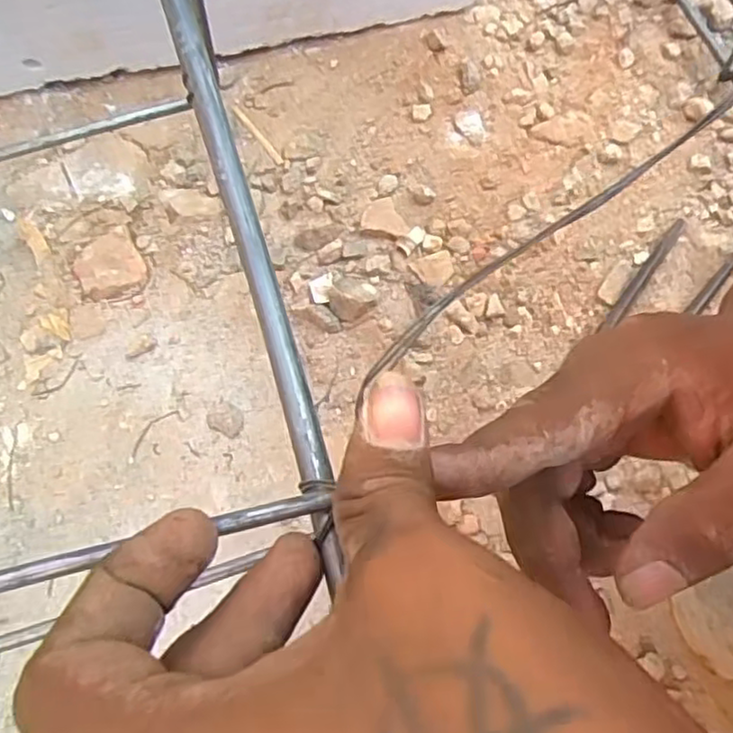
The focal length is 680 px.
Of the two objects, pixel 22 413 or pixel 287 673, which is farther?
pixel 22 413

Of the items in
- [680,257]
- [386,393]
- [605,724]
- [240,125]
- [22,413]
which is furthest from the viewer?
[240,125]

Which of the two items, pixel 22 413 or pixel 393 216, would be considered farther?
pixel 393 216

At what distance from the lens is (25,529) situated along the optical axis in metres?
0.417

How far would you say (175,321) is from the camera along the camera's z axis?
0.475 metres

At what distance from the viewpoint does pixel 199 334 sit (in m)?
0.471

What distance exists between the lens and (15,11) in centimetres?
49.7

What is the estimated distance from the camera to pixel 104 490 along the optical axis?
42.6 centimetres

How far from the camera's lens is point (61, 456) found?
0.435 meters

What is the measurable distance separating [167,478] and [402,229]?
9.44 inches

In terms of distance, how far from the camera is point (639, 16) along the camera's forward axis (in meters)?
0.596

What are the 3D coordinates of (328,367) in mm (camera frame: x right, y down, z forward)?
(-26, 1, 465)

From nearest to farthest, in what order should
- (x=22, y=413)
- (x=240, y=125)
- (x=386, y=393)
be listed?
(x=386, y=393)
(x=22, y=413)
(x=240, y=125)

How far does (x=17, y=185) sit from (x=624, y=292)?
17.97 inches

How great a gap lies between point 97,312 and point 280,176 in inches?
6.76

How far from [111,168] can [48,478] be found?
0.238 meters

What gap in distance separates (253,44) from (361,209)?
0.175 metres

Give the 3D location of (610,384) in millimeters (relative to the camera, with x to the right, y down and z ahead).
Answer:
(63, 5, 177)

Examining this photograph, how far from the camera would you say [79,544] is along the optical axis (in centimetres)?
41.1

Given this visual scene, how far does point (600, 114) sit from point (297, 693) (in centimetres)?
55.1

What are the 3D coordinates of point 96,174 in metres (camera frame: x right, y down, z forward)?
(-0.203, -0.145, 0.515)

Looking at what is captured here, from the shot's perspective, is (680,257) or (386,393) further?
(680,257)

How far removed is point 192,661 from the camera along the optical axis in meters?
0.139
